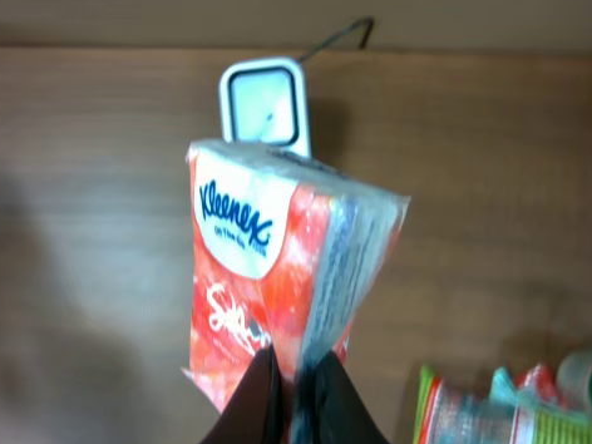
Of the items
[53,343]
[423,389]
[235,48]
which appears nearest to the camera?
[423,389]

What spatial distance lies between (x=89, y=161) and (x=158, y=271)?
18.0 cm

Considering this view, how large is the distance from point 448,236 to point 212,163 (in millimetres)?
394

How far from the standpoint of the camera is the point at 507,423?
0.345 meters

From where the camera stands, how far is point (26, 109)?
22.02 inches

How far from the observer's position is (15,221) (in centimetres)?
51.7

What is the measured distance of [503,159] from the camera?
457 mm

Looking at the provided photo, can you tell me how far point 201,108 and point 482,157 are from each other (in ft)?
1.141

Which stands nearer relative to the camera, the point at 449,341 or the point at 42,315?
the point at 449,341

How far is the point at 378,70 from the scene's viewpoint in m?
0.505

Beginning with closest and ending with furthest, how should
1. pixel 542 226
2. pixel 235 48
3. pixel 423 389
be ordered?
pixel 423 389, pixel 542 226, pixel 235 48

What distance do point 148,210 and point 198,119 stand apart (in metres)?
0.131

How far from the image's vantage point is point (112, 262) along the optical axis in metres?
0.486

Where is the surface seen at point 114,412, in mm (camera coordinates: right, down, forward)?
(-197, 207, 443)

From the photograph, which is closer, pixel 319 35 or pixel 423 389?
pixel 423 389

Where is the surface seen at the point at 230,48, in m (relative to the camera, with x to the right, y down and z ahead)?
(-0.088, -0.232, 0.541)

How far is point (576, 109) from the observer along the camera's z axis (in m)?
0.461

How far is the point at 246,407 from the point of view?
6.6cm

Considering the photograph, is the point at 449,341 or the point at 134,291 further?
the point at 134,291

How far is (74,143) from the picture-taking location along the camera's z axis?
1.755 ft

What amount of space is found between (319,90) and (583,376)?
40.3 centimetres

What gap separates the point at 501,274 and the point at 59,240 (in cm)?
51.6

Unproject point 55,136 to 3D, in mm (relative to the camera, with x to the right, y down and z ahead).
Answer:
(-321, -115, 542)
